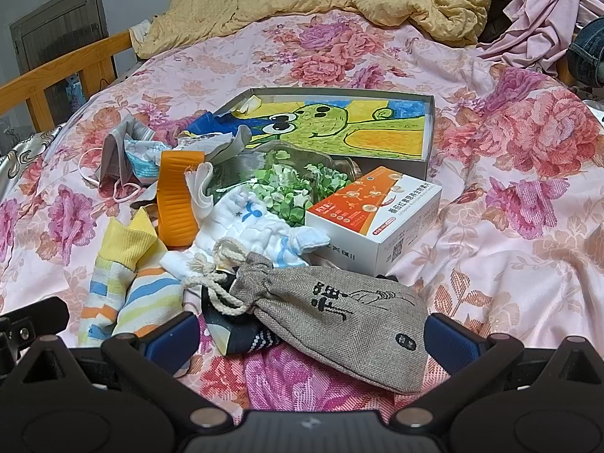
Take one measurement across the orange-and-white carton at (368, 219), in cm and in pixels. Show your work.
Real size ≈ 9.6 cm
Edges: (317, 203), (418, 235)
Size in the image = √((418 - 317)² + (235 - 203)²) = 106 px
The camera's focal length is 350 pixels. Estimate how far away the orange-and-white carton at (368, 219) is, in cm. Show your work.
Depth = focal length · real size / size in the image = 350 · 9.6 / 106 = 31.7 cm
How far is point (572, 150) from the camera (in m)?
0.310
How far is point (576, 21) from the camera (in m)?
0.436
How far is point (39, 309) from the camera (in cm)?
13.1
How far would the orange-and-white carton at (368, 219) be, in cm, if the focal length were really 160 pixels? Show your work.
Depth = focal length · real size / size in the image = 160 · 9.6 / 106 = 14.5 cm
